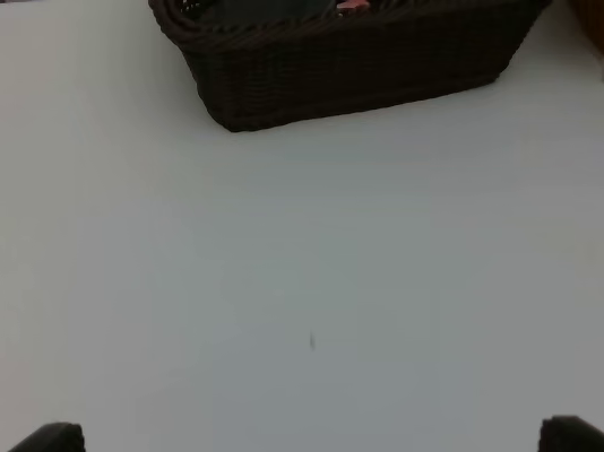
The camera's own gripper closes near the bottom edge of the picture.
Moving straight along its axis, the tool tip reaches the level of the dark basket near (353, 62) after 39.2 cm.
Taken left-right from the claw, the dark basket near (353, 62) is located 4.2 cm right.
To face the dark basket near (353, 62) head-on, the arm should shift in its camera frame up.
